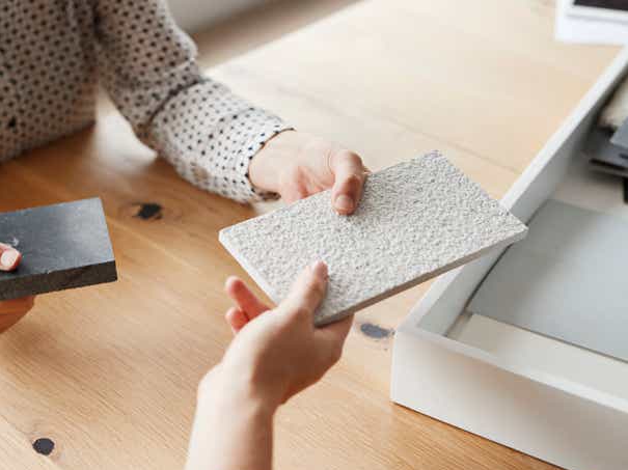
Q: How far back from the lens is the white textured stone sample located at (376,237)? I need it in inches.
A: 36.5
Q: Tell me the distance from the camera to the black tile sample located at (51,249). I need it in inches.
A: 38.3
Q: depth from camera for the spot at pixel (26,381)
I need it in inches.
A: 39.3
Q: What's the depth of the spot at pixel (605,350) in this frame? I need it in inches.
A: 38.2
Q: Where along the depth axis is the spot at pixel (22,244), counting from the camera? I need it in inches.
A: 38.5
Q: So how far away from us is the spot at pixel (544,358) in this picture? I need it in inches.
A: 38.1
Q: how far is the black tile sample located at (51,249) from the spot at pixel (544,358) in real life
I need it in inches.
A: 15.2
